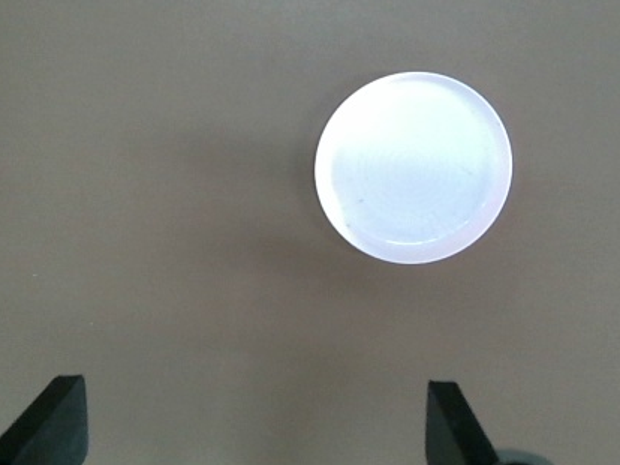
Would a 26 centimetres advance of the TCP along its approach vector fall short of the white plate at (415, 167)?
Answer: Yes.
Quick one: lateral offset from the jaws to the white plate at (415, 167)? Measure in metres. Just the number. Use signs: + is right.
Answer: +0.127
